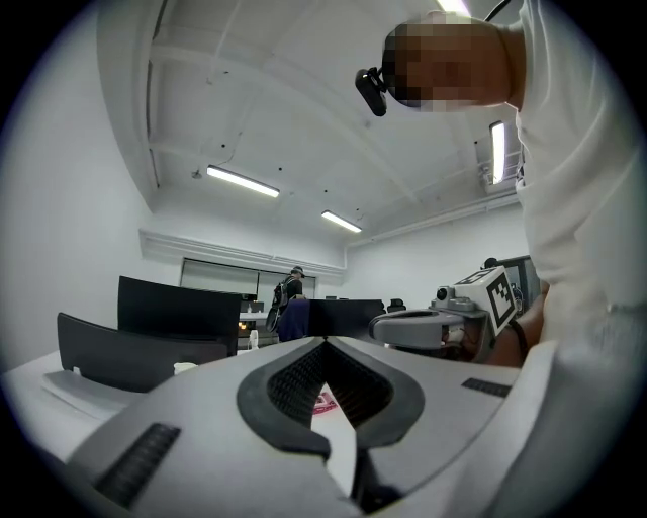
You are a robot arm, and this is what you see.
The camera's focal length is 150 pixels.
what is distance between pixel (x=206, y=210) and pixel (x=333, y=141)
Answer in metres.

2.96

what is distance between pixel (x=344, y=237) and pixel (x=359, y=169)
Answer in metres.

2.82

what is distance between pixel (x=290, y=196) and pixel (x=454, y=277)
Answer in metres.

3.99

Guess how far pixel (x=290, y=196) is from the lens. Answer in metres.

3.32

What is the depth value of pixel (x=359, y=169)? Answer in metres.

2.59

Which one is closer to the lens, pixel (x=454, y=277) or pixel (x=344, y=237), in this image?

pixel (x=454, y=277)

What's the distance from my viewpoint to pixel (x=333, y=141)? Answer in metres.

2.05

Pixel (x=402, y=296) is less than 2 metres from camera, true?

No

